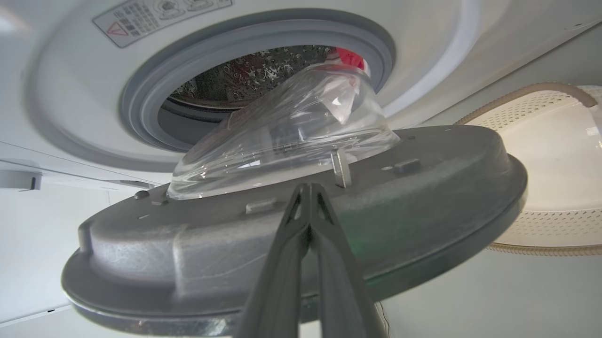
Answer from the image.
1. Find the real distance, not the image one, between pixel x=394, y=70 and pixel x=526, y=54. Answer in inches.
6.4 inches.
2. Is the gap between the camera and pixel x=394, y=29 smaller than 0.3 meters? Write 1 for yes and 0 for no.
1
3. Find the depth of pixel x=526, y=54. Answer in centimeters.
26.1 centimeters.
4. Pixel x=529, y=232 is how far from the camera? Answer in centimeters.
40.2 centimeters.
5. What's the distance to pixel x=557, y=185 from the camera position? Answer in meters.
0.358 meters.
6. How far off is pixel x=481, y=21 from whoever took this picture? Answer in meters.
0.189 meters.
